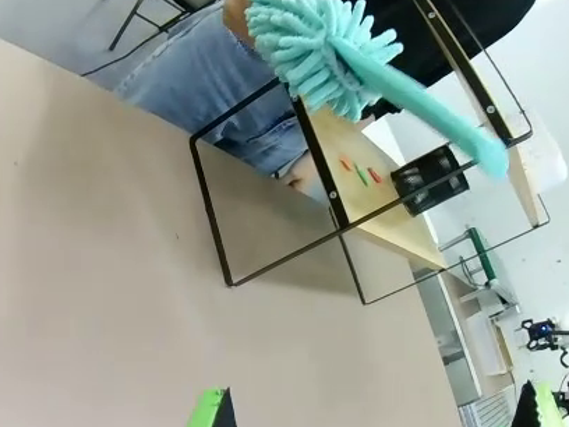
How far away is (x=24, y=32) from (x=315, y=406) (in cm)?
187.0

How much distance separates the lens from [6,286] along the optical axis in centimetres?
32.0

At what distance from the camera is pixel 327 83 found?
0.35 meters

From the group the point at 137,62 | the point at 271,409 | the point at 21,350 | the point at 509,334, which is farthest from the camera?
the point at 509,334

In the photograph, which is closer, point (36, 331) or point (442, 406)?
point (36, 331)

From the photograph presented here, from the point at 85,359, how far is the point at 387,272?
0.83 meters

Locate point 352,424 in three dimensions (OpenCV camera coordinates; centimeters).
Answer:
(9.8, 29.2, 65.7)

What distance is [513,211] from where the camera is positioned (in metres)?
3.54

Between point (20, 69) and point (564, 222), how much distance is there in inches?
148.74

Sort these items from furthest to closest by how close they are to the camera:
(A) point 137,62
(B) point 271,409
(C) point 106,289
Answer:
1. (A) point 137,62
2. (B) point 271,409
3. (C) point 106,289

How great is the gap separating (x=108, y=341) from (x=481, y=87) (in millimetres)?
406

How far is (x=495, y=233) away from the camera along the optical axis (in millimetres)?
3590

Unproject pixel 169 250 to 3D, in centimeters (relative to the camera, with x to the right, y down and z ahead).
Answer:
(-11.7, 3.7, 50.3)

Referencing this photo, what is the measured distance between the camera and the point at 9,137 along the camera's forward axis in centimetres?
38.4

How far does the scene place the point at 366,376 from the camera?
0.77 metres

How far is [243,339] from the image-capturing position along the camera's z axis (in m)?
0.54

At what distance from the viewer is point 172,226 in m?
0.53

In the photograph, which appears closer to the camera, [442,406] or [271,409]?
[271,409]

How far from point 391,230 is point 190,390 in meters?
0.32

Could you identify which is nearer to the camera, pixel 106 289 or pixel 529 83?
pixel 106 289

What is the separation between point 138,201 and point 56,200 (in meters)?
0.11

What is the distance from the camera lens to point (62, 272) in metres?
0.37

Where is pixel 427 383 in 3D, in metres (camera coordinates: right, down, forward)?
(0.308, 0.354, 1.005)
